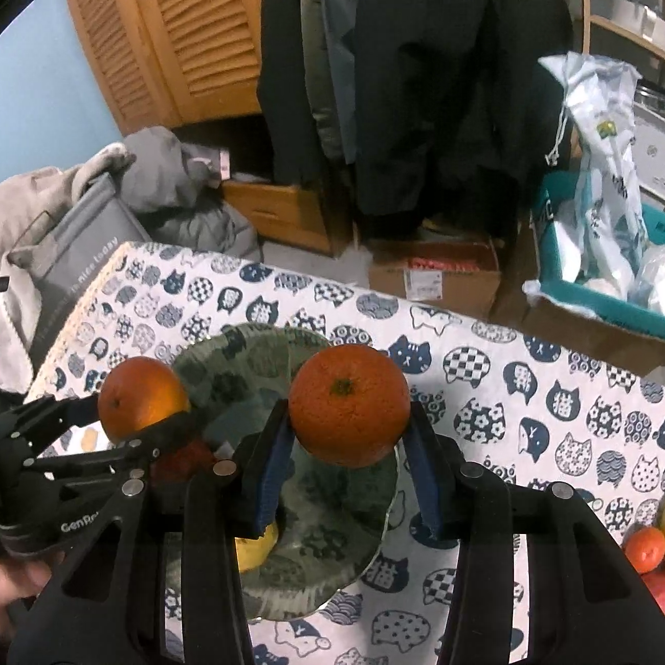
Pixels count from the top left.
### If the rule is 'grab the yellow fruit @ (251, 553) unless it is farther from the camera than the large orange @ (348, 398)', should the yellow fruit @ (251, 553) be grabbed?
no

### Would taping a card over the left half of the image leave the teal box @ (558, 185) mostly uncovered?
yes

